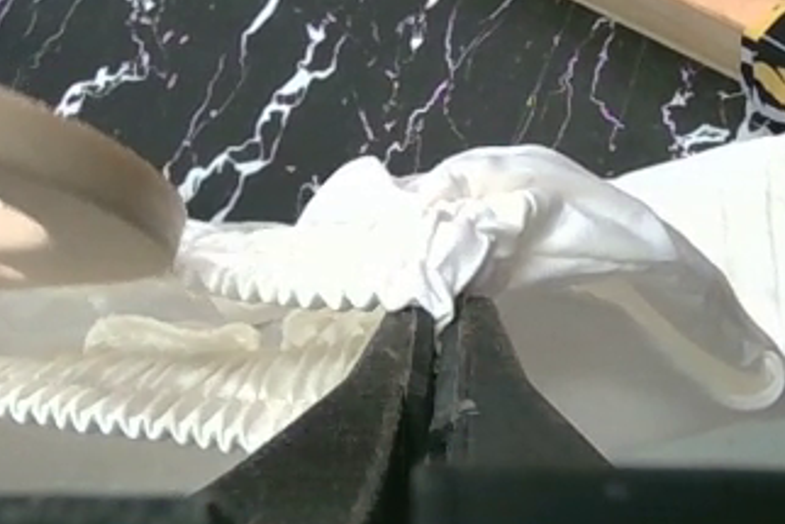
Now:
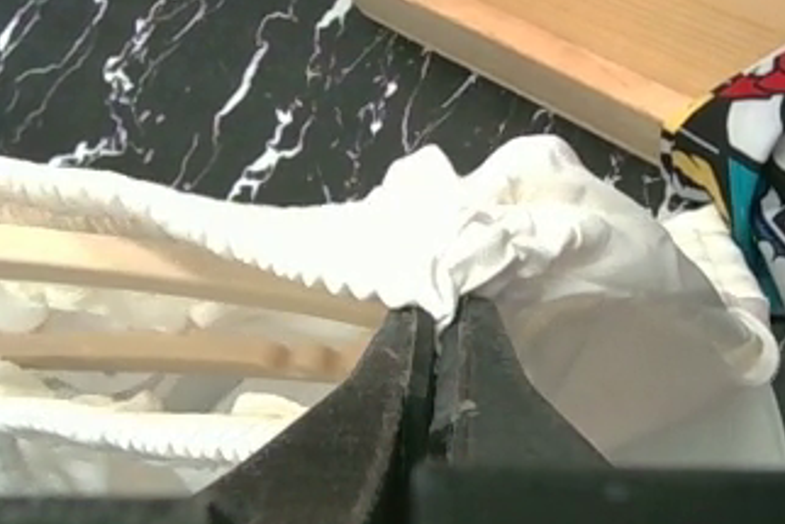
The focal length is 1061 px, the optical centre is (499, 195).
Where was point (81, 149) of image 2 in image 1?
[102, 75]
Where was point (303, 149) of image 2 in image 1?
[337, 70]
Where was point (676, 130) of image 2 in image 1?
[759, 37]
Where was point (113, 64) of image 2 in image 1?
out of view
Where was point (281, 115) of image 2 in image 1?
[312, 32]
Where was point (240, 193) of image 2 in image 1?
[268, 122]
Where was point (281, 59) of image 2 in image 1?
out of view
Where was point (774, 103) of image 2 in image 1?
out of view
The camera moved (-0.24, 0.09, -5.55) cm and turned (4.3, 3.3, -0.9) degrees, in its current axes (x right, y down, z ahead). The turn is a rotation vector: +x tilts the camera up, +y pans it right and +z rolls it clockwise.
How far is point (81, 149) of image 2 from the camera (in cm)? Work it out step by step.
In image 1: (102, 75)
Lens distortion: small
Without the rotation = (102, 75) rotated by (-4.3, -3.3, 0.9) degrees = (35, 146)
Shift in x = 35 - 81 = -46 px
Pixels from centre = 35 - 499 = -464 px
Depth = (focal length · move right - pixels from centre · move ahead) / shift = (1061 · (-0.24) - (-464) · (-5.55)) / (-46) = (-254.64 - 2575.2) / (-46) = -2829.84 / (-46) = 61.5 cm
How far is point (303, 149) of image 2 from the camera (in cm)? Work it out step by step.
In image 1: (337, 70)
Lens distortion: small
Without the rotation = (337, 70) rotated by (-4.3, -3.3, 0.9) degrees = (276, 146)
Shift in x = 276 - 303 = -27 px
Pixels from centre = 276 - 499 = -223 px
Depth = (focal length · move right - pixels from centre · move ahead) / shift = (1061 · (-0.24) - (-223) · (-5.55)) / (-27) = (-254.64 - 1237.65) / (-27) = -1492.29 / (-27) = 55.3 cm
